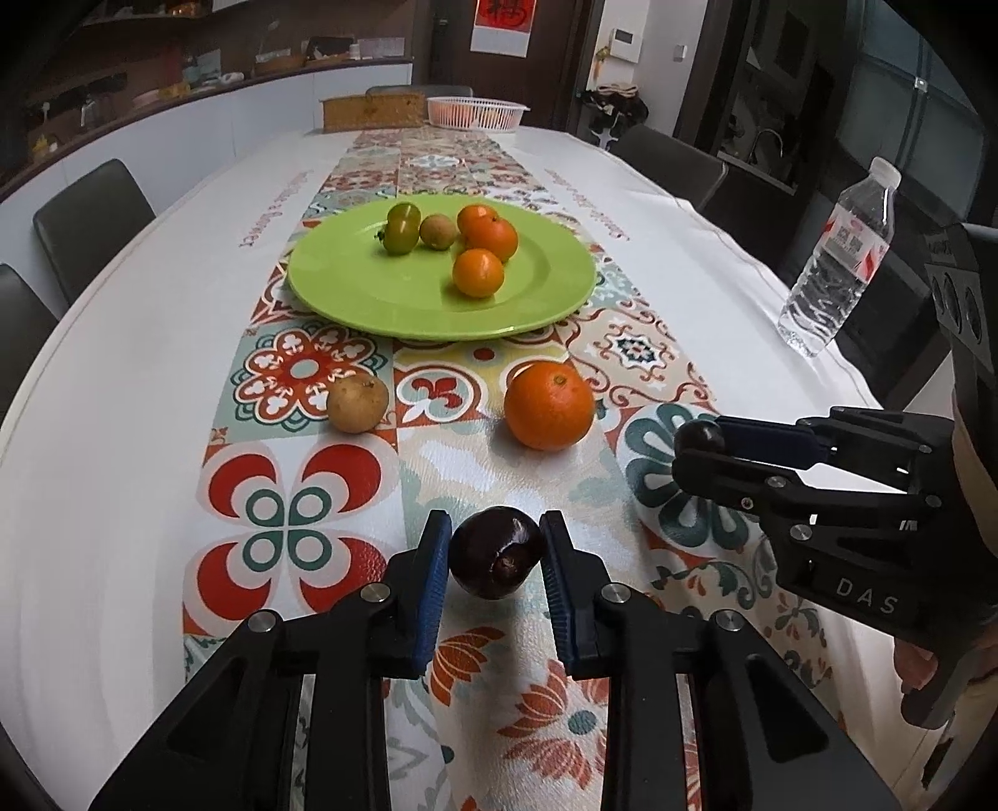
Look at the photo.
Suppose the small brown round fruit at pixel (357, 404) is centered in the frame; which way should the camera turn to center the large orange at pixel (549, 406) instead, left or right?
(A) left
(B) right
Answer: B
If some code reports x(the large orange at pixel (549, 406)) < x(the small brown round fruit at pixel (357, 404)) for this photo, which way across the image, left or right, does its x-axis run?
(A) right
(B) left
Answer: B
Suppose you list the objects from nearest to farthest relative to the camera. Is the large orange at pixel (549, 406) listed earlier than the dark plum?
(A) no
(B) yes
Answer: A
